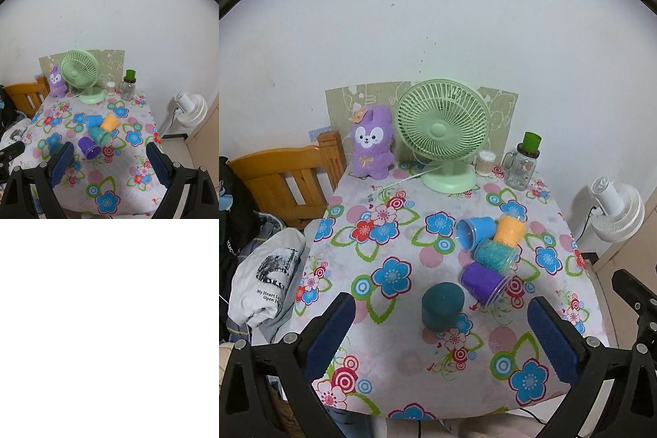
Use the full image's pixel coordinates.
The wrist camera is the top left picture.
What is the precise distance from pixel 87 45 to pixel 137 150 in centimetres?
63.3

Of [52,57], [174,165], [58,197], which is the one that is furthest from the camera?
[52,57]

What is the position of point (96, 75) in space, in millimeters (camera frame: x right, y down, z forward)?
(-59, -158, 461)

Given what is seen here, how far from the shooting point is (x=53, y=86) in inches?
24.07

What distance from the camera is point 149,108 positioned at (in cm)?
59.3

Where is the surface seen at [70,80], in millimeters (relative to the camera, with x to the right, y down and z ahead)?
(-195, -148, 487)

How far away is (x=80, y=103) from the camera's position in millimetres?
619

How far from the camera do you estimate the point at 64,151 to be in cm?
9.1

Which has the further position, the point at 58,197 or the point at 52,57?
the point at 52,57

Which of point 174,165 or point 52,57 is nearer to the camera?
point 174,165

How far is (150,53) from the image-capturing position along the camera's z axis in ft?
1.831

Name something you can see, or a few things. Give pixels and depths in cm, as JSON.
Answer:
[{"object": "dark teal cup", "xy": [56, 149], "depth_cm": 28.3}, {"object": "light teal cup", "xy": [100, 135], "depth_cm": 37.6}, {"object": "purple cup", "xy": [89, 147], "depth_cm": 33.1}, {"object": "blue cup", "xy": [94, 121], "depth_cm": 44.3}]

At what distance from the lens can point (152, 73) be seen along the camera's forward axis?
65.6 cm

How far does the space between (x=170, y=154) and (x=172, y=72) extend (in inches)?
40.45

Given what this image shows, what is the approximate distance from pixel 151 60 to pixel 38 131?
80.2 cm

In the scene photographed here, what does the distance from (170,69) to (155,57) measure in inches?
6.00

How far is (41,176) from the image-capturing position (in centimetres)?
5.4

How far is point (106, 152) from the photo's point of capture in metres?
0.392
